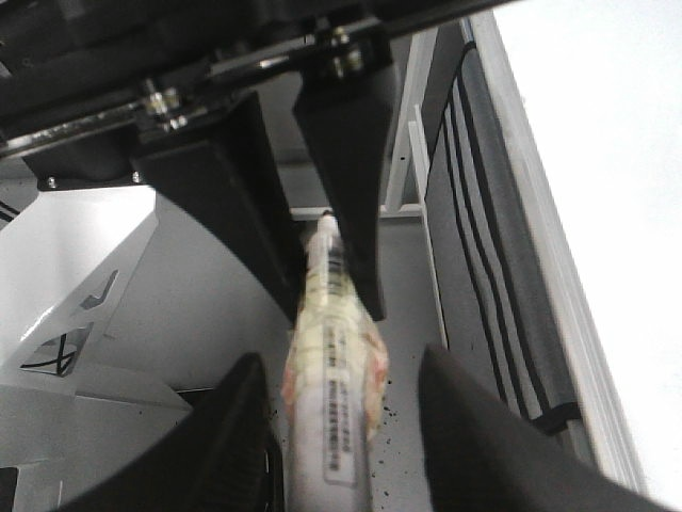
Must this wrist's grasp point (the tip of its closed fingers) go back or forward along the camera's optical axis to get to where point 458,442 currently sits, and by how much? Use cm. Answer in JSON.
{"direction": "back", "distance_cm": 3.2}

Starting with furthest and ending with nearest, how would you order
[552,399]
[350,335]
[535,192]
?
[552,399], [535,192], [350,335]

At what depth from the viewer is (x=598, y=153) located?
1.006 ft

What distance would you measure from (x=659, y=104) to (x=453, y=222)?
0.32m

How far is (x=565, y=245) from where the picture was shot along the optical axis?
0.999 ft

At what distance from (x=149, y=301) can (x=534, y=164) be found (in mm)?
1047

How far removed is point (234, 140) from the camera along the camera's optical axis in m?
0.12

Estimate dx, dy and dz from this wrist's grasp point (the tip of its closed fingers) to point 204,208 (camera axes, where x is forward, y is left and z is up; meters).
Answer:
(0.004, 0.034, 0.040)

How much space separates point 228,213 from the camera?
0.403 ft

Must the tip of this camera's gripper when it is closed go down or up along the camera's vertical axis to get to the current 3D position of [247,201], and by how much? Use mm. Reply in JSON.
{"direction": "up", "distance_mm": 42}

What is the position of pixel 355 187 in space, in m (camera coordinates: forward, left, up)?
(0.122, -0.002, 0.014)

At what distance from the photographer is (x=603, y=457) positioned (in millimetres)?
257

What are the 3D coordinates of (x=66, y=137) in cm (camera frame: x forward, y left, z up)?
(11.2, 5.9, 2.3)

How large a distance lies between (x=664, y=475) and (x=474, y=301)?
31.3 centimetres

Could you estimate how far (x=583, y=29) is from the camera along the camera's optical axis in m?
0.34

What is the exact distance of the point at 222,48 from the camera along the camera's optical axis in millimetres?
100

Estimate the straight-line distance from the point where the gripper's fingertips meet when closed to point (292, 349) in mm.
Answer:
15

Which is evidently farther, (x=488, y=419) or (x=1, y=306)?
(x=1, y=306)

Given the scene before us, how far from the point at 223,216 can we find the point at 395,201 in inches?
41.44

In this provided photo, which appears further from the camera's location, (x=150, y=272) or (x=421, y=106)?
(x=150, y=272)

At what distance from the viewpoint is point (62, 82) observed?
0.10 metres

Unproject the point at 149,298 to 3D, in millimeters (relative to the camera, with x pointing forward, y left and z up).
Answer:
(1200, 448, -122)

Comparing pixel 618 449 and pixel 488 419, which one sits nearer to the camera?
pixel 488 419

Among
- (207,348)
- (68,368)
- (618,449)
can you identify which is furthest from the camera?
(207,348)

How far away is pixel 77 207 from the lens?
0.46 m

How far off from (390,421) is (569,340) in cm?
82.7

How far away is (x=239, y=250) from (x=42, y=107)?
5.1cm
